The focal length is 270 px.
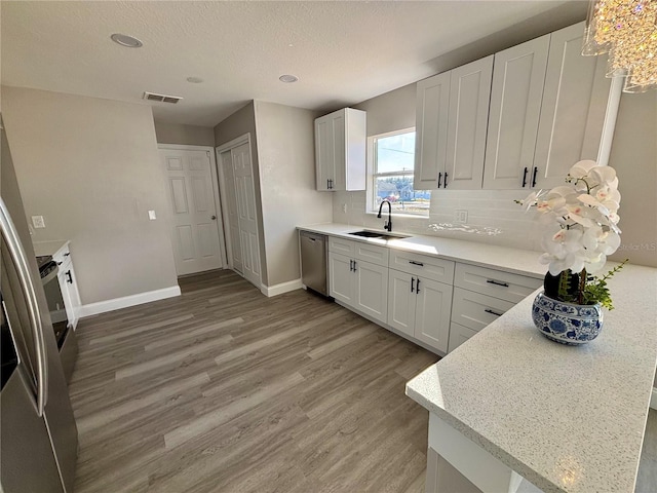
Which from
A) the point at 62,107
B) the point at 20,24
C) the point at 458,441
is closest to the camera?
the point at 458,441

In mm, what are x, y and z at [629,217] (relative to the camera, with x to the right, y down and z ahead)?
(1967, -191, 1782)

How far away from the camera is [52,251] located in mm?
2508

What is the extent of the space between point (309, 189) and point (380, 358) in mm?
2443

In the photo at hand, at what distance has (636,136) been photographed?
5.60ft

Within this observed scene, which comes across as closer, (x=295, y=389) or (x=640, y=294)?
(x=640, y=294)

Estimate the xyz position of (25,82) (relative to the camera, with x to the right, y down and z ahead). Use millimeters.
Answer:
(-2856, -1541, 2570)

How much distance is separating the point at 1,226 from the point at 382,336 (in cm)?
262

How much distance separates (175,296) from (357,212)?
9.16ft

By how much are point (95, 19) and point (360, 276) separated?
2.78m

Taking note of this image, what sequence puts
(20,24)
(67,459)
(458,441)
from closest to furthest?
1. (458,441)
2. (67,459)
3. (20,24)

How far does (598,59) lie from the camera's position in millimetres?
1554

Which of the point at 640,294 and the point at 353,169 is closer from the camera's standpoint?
the point at 640,294

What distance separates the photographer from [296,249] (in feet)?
12.8

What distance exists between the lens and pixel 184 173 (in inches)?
178

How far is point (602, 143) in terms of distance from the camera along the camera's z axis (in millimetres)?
1615

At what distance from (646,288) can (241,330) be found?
302cm

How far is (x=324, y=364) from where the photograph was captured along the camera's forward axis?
231 cm

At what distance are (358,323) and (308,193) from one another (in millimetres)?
1918

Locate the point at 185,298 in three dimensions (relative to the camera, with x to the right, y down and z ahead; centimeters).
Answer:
(-196, 71, 375)

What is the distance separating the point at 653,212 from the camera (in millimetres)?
1702

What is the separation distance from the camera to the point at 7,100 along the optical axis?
2.64 m

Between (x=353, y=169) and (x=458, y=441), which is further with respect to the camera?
(x=353, y=169)
